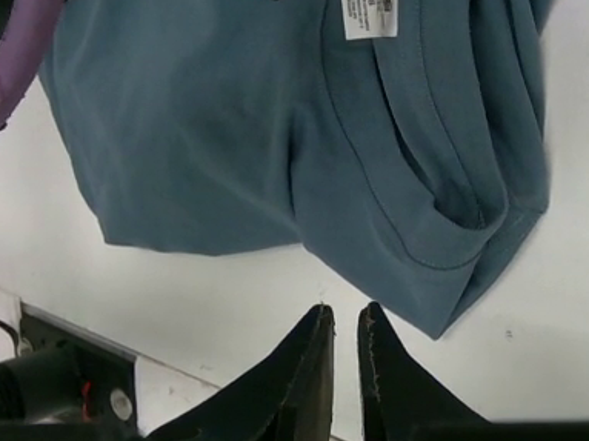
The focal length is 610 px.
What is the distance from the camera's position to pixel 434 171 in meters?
0.27

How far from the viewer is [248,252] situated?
0.42 meters

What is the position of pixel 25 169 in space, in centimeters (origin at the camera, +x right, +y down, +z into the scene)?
(-25.8, -4.9, 62.0)

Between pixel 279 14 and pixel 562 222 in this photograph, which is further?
pixel 279 14

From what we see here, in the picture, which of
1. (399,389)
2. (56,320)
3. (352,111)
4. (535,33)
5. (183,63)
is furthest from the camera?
(56,320)

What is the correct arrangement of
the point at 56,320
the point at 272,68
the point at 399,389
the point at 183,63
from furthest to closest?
the point at 56,320 > the point at 183,63 > the point at 272,68 > the point at 399,389

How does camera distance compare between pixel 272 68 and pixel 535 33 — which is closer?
pixel 535 33

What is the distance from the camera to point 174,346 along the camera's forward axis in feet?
1.63

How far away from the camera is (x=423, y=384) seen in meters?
0.09

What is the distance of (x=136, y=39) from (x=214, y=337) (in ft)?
0.70

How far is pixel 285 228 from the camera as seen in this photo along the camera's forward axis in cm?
35.8

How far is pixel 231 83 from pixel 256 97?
0.064ft

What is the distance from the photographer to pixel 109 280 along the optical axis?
0.55 m

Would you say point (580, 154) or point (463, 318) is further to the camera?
point (463, 318)

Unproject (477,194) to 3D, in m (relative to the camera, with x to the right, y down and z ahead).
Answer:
(0.082, -0.012, 0.266)

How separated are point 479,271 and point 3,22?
0.21 metres

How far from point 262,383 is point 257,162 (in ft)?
0.81

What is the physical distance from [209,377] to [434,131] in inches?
11.39

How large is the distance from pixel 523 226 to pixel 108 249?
0.38m

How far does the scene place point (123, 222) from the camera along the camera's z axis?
439 mm

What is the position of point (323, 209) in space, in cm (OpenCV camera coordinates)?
(1.6, -0.6, 32.1)

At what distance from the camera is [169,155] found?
0.38 metres

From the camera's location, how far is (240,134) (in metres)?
0.34
